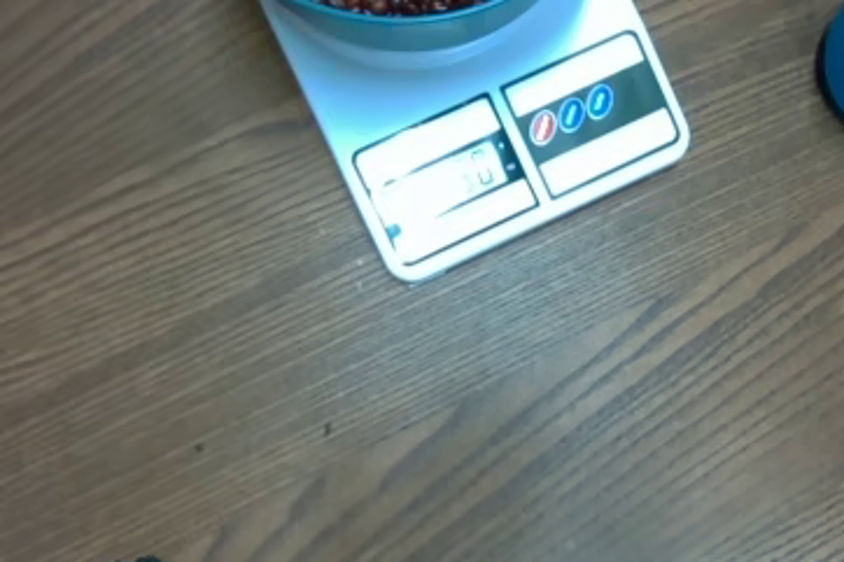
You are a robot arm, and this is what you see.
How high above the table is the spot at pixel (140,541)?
0.0 centimeters
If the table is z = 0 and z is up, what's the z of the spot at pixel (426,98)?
2.1 centimeters
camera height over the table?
35.1 centimeters
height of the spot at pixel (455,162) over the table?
1.8 centimeters
